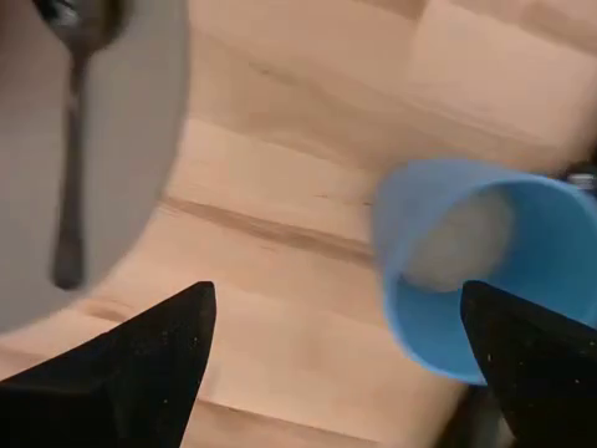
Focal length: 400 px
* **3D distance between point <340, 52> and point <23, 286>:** 230 mm
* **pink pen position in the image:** Not found
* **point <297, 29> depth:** 201 mm
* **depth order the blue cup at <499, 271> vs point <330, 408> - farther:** Point <330, 408>
